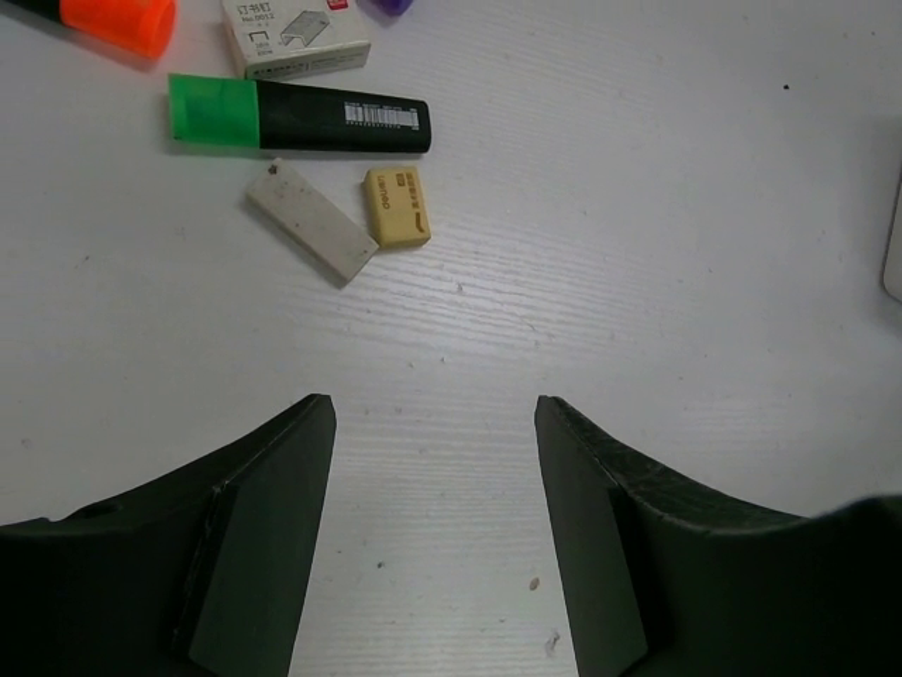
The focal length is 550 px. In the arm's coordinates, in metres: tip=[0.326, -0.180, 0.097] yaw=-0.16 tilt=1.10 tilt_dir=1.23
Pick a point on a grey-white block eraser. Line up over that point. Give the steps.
Grey-white block eraser: pixel (310, 229)
Going straight down, the gripper lands at: (373, 421)
Error right in the picture ≈ -0.030 m
Error up in the picture ≈ 0.075 m
Picture right, in the arm's axes = (cos(yaw), sin(yaw)) = (cos(-0.16), sin(-0.16)) = (0.987, -0.159)
Picture up, in the arm's axes = (-sin(yaw), cos(yaw)) = (0.159, 0.987)
Move = error right · picture right + error up · picture up = -0.030 · (0.987, -0.159) + 0.075 · (0.159, 0.987) = (-0.018, 0.079) m
Target = tip + move = (0.326, -0.180) + (-0.018, 0.079) = (0.308, -0.101) m
Length of the move = √((-0.018)² + 0.079²) = 0.081 m
Lined up before moving (within 0.02 m)? 0.081 ≥ 0.02, so no
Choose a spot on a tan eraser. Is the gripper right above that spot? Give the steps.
Tan eraser: pixel (398, 206)
Going straight down, the gripper lands at: (373, 421)
Error right in the picture ≈ 0.005 m
Error up in the picture ≈ 0.089 m
Picture right, in the arm's axes = (cos(yaw), sin(yaw)) = (cos(-0.16), sin(-0.16)) = (0.987, -0.159)
Picture up, in the arm's axes = (-sin(yaw), cos(yaw)) = (0.159, 0.987)
Move = error right · picture right + error up · picture up = 0.005 · (0.987, -0.159) + 0.089 · (0.159, 0.987) = (0.019, 0.087) m
Target = tip + move = (0.326, -0.180) + (0.019, 0.087) = (0.345, -0.093) m
Length of the move = √(0.019² + 0.087²) = 0.089 m
Lined up (within 0.02 m)? 0.089 ≥ 0.02, so no
